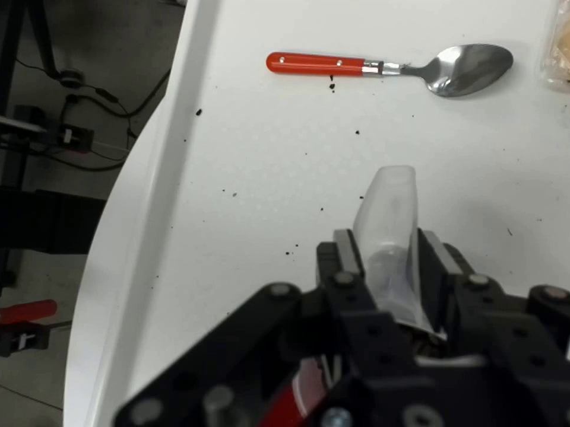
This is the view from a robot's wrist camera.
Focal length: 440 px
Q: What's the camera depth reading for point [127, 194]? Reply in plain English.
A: Roughly 43.3 cm.
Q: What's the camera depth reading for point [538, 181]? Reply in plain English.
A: Roughly 30.2 cm.
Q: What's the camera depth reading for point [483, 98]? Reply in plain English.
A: Roughly 32.0 cm.
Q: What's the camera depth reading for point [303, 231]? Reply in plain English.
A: Roughly 35.9 cm.
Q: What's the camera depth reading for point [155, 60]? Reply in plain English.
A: Roughly 137.1 cm.
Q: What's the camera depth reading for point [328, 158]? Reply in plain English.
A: Roughly 35.7 cm.
